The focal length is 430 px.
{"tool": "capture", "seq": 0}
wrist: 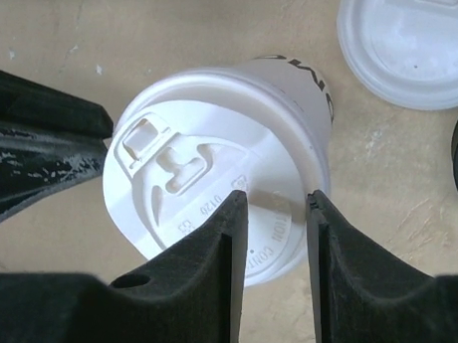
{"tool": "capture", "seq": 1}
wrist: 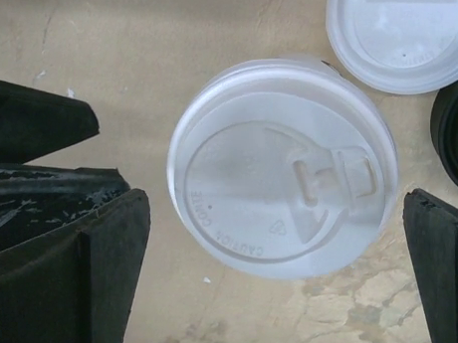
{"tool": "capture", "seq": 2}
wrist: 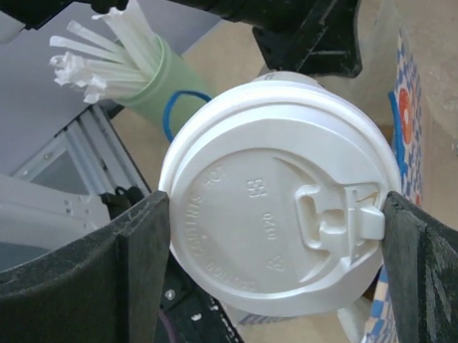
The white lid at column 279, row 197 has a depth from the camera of 14.1 cm.
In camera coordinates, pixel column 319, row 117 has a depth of 13.2 cm.
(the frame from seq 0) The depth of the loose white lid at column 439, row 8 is 20.3 cm.
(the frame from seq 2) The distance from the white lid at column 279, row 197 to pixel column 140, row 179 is 60.6 cm.
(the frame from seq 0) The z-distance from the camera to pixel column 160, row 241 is 17.4 cm.
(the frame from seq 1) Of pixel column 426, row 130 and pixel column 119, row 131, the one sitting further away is pixel column 119, row 131.
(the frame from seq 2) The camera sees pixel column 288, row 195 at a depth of 14.0 cm.
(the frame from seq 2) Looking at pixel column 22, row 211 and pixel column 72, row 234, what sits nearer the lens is pixel column 22, row 211.
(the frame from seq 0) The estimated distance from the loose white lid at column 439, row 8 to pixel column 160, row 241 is 17.4 cm.
